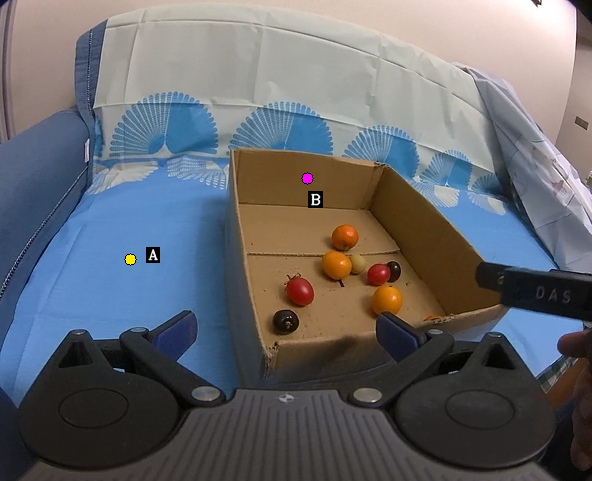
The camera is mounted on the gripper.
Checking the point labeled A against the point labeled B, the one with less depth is the point labeled A.
